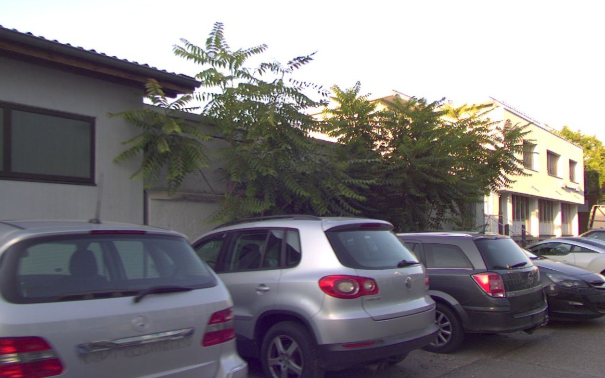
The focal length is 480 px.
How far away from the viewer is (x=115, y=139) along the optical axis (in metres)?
7.31

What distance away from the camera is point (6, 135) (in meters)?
6.14

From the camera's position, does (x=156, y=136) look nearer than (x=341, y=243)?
No

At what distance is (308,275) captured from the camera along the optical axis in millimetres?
4264

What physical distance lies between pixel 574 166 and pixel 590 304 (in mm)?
40037

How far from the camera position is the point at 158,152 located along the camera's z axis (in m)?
8.06

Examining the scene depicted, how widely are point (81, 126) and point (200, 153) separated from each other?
1833mm

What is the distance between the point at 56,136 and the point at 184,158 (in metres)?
1.97

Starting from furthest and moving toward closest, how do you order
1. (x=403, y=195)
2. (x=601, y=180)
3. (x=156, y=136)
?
(x=601, y=180) → (x=403, y=195) → (x=156, y=136)

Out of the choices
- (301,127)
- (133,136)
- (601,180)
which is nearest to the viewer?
(133,136)

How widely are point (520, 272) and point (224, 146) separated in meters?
5.58

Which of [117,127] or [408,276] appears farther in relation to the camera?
[117,127]

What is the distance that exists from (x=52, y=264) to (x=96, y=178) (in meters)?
5.08

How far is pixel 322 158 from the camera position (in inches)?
380

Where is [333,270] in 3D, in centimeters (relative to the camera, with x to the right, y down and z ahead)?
(27, 69, 418)

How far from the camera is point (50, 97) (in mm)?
6627

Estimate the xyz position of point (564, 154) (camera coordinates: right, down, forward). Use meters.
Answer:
(20.08, -2.51, 39.54)

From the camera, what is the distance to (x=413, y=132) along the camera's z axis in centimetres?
1200

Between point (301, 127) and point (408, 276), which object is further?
point (301, 127)

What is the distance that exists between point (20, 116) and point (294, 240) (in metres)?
4.35

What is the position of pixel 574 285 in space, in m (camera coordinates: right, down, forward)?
(3.92, 1.37, 7.32)

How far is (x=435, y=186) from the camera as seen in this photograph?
1145 centimetres

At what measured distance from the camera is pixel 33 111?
21.2 ft
